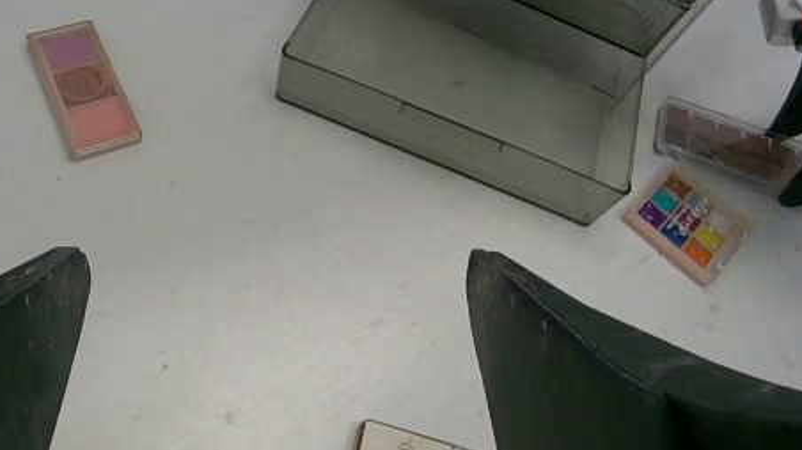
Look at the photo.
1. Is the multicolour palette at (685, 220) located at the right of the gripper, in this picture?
yes
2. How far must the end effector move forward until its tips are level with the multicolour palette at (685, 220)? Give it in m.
0.213
